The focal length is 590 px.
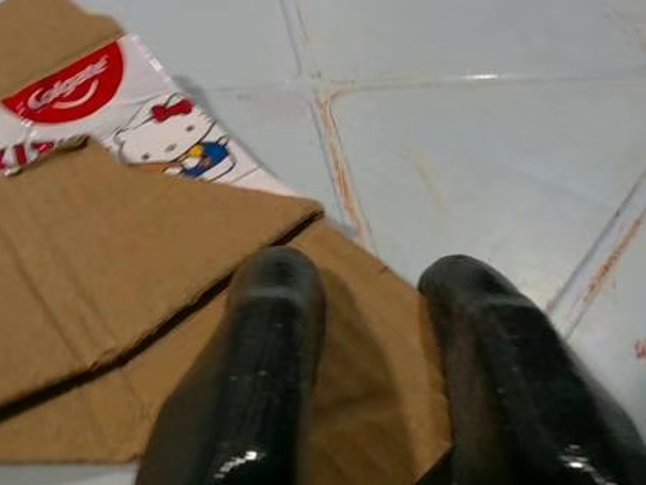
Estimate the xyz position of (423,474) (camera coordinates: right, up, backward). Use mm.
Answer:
(15, -35, -89)

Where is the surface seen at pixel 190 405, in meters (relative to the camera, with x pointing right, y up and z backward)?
(-0.015, -0.019, -0.067)

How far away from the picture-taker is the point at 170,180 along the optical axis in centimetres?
13.5

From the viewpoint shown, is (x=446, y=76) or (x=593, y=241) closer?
(x=593, y=241)

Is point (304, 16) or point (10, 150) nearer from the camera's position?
point (10, 150)

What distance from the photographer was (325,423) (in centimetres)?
9.4

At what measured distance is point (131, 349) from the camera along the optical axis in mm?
107

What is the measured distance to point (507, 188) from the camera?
13.6cm

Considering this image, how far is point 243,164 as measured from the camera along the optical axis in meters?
0.142

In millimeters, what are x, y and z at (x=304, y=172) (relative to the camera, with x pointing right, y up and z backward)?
(-5, 17, -145)

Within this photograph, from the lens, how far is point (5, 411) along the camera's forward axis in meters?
0.101

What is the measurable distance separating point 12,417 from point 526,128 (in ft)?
0.428

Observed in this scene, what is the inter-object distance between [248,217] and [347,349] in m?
0.038

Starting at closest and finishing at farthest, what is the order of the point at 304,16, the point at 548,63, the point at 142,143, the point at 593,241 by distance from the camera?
the point at 593,241
the point at 142,143
the point at 548,63
the point at 304,16

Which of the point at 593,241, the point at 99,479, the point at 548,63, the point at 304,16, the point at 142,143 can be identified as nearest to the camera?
the point at 99,479

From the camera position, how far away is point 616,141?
14.5cm

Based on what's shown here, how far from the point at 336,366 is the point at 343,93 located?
9.2 centimetres

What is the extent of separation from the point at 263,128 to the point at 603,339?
3.84 inches

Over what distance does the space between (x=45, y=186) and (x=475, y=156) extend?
0.336 ft

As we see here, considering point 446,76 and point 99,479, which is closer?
point 99,479

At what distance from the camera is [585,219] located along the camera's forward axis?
128 millimetres

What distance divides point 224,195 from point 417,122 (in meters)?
0.057

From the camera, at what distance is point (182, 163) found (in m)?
0.141
